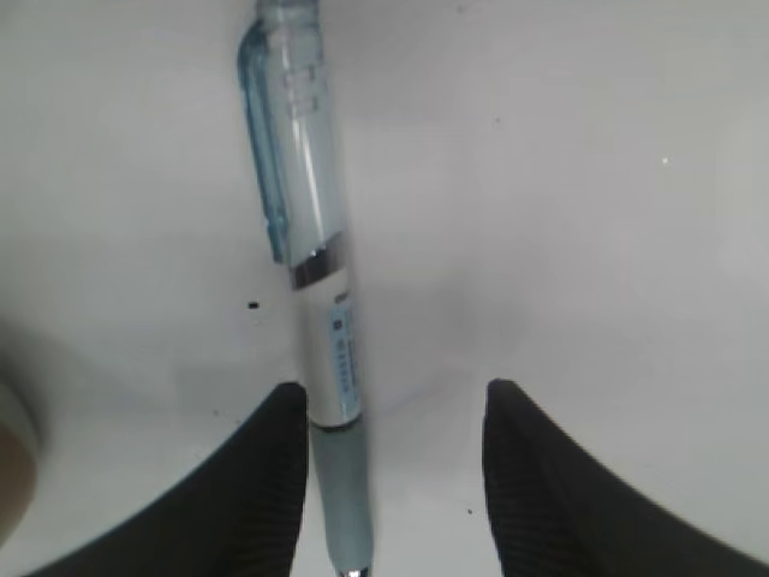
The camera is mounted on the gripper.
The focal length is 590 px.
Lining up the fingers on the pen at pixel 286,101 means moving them 2.0cm left and 6.3cm up.
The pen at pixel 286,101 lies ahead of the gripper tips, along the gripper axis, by 0.7cm.
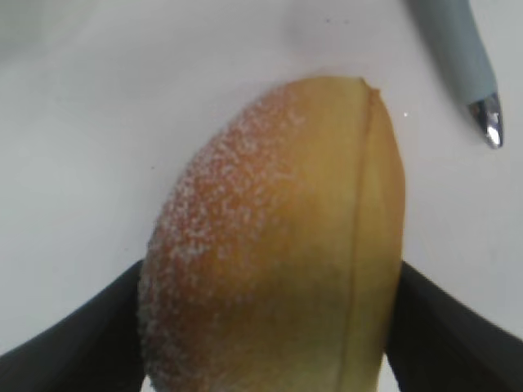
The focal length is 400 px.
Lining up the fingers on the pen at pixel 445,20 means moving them 4.6cm right and 7.4cm up.
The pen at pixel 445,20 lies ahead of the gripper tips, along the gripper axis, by 1.3cm.
